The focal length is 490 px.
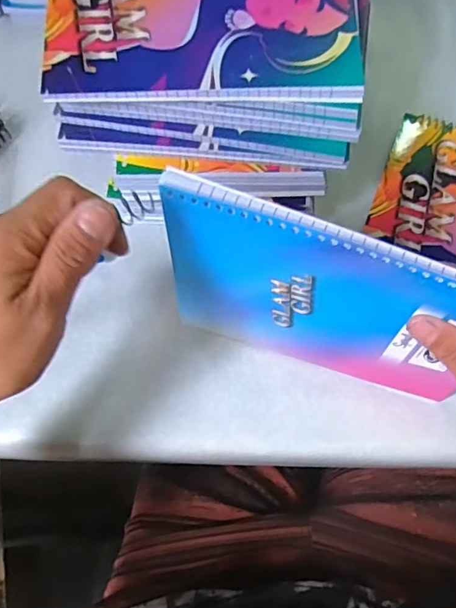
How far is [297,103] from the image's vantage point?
0.325 m

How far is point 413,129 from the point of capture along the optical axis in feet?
1.394

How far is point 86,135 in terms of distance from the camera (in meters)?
0.356

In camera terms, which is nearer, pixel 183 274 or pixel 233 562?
pixel 183 274

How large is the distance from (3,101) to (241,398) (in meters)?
0.324

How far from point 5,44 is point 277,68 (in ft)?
0.929

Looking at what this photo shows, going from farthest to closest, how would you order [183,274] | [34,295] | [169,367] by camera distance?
[169,367]
[183,274]
[34,295]

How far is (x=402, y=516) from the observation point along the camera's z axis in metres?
0.410

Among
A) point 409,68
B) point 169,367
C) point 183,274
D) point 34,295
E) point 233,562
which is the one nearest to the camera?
point 34,295

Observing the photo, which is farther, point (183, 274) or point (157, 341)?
point (157, 341)

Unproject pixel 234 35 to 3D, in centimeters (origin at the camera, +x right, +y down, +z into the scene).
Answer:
(0.4, -16.5, 33.9)

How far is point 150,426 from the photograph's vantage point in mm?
340

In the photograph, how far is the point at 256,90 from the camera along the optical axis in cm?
32.3

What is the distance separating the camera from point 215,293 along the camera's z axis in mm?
318

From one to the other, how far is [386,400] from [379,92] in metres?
0.285

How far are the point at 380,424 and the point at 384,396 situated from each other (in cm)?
2.1

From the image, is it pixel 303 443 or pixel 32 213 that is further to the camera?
pixel 303 443

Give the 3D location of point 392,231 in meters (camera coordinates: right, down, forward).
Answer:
(0.128, -0.053, 0.394)

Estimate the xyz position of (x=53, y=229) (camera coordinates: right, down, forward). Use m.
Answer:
(-0.078, -0.031, 0.225)

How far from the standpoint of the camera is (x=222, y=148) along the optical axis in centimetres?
34.9

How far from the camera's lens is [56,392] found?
352 mm

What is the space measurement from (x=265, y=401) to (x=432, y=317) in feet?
0.441

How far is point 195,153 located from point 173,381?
15.8cm
